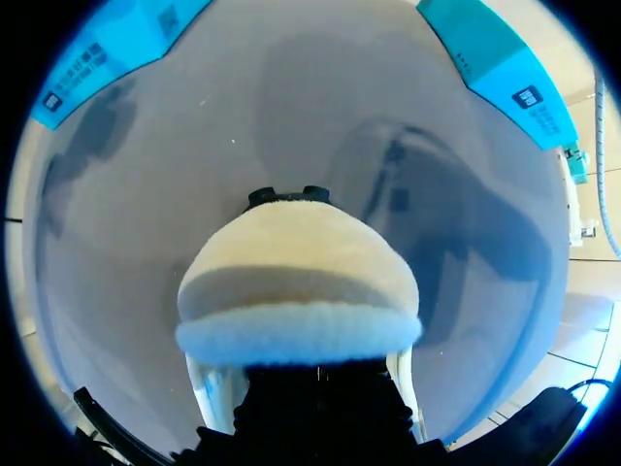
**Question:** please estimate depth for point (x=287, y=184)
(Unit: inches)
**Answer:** 5.4 inches.

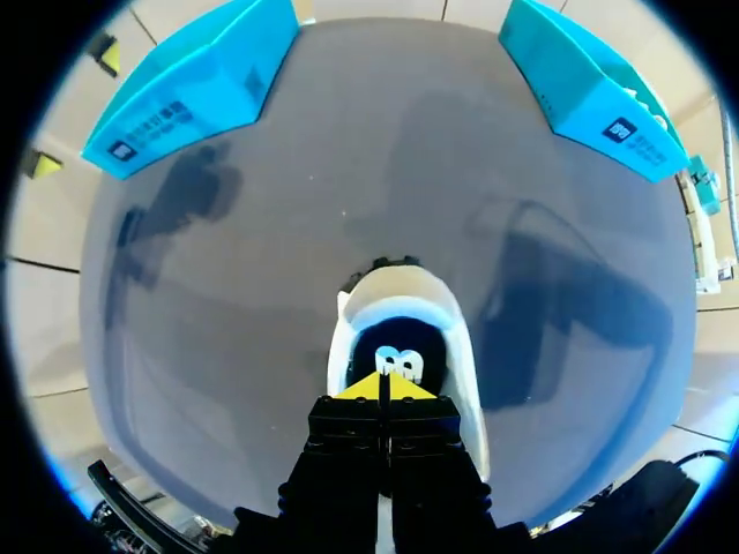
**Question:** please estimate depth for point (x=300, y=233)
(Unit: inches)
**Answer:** 8.6 inches.

